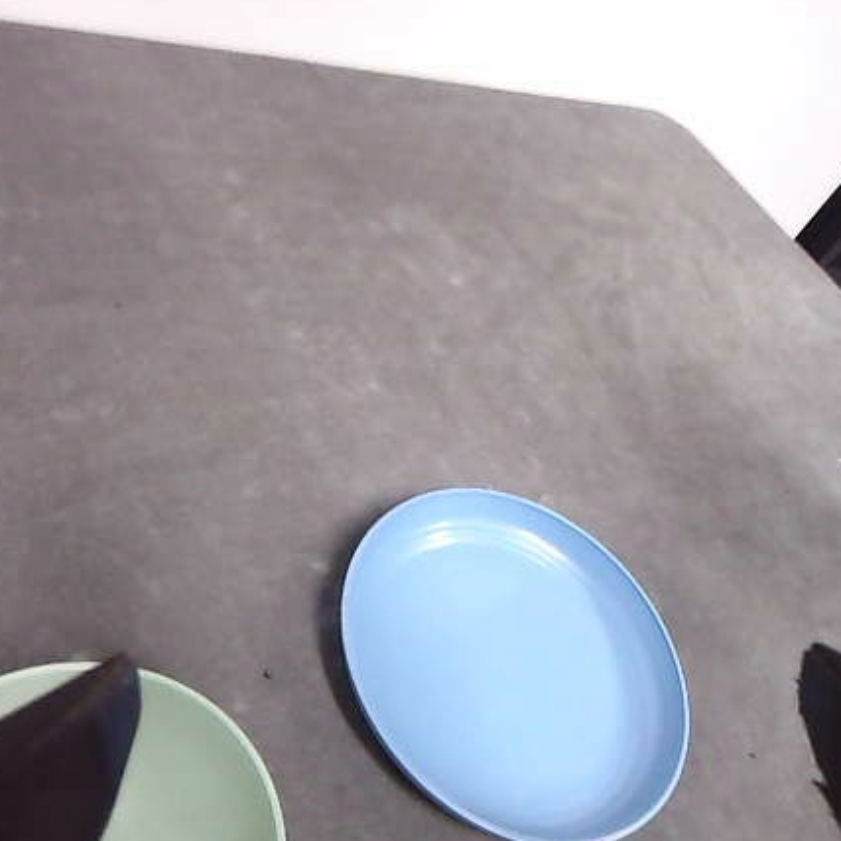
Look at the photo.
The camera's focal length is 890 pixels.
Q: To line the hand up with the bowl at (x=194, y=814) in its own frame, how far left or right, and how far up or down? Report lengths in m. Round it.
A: The alignment correction needed for the bowl at (x=194, y=814) in the end effector's frame is 0.11 m to the left and 0.18 m down.
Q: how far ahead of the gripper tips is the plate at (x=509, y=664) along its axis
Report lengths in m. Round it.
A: 0.30 m ahead.
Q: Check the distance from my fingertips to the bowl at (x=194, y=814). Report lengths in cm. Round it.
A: The fingertips are 28 cm from the bowl at (x=194, y=814).
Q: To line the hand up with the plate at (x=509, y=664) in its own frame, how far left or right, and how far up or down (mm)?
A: The sideways and vertical offset from the gripper's axis to the plate at (x=509, y=664) is 18 mm to the right and 198 mm down.
